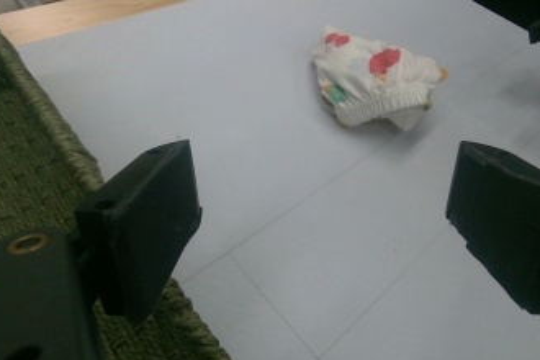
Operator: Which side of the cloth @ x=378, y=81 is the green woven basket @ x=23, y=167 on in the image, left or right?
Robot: Left
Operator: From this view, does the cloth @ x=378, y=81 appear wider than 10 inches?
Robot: No
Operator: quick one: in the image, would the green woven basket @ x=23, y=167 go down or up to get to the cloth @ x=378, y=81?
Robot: Up
